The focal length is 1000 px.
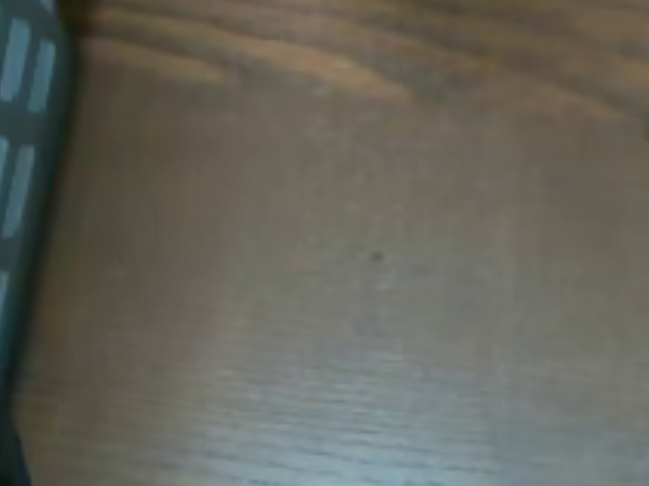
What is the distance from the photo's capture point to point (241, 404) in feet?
1.143

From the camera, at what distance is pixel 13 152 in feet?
0.964

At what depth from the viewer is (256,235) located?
0.348 meters

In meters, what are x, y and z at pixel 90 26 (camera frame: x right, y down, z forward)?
(-0.079, -0.076, 0.358)

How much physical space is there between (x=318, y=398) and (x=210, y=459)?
0.040 metres

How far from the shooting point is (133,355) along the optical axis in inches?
13.95

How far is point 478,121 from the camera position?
1.104ft

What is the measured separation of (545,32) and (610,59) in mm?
24

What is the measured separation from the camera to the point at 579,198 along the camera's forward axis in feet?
1.085

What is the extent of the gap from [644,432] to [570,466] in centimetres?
2.7

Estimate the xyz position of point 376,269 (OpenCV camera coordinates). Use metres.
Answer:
(0.019, 0.008, 0.341)

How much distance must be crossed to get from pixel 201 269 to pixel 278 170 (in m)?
0.041

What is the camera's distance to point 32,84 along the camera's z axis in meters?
0.297

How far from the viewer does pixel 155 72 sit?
355 mm

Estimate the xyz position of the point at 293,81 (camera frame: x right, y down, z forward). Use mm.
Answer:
(-10, -56, 347)

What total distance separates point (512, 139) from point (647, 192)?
0.049 meters

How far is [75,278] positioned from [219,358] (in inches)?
2.20

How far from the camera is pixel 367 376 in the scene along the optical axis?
0.341 m
